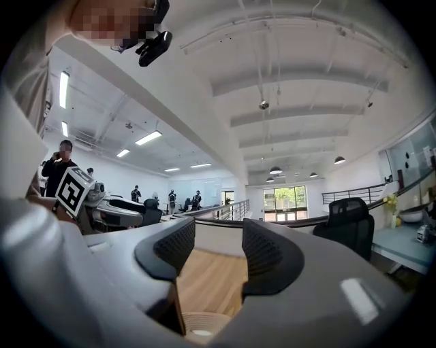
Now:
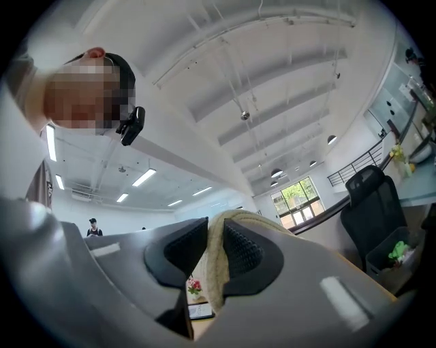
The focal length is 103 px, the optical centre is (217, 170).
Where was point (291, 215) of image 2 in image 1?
[276, 214]
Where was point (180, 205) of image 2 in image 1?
[177, 173]
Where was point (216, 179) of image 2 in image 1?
[216, 158]
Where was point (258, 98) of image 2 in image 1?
[283, 92]
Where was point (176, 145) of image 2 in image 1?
[187, 115]
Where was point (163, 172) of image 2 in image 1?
[168, 138]
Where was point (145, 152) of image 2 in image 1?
[155, 113]
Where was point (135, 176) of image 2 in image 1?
[140, 135]
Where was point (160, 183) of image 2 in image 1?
[162, 147]
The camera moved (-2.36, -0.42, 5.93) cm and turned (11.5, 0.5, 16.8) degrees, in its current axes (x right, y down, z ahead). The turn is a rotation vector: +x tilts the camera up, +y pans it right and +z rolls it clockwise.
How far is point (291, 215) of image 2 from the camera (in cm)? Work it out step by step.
In image 1: (276, 214)
Lens distortion: too large to triangulate
Estimated depth ≈ 570.1 cm
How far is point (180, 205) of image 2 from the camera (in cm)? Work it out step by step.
In image 1: (177, 173)
Lens distortion: small
Without the rotation = (177, 173) rotated by (-11.5, -0.5, -16.8) degrees = (180, 206)
Disparity in y = 206 − 205 = 1 px, too small to triangulate
Estimated depth ≈ 660.8 cm
